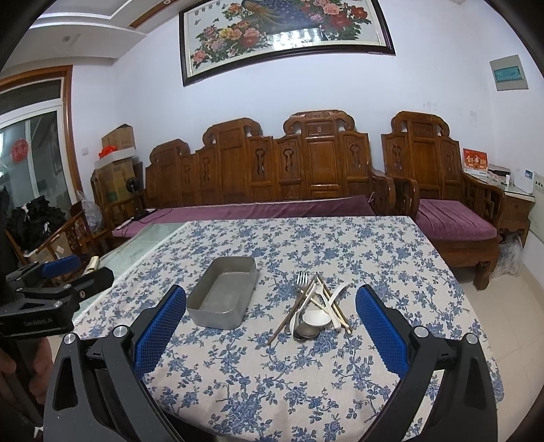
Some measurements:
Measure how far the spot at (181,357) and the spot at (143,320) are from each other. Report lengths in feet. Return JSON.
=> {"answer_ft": 1.1}
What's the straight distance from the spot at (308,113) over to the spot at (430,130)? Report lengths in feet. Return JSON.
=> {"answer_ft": 3.1}
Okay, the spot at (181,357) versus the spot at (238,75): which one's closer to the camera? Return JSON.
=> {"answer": "spot at (181,357)"}
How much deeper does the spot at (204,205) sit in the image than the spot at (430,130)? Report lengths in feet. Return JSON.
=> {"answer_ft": 2.1}
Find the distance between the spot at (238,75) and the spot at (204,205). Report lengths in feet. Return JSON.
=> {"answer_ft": 3.8}
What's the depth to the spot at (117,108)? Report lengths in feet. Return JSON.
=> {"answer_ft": 5.7}
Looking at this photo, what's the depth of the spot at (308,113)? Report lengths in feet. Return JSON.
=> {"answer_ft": 4.4}
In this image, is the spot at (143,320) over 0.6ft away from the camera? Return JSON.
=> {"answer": false}
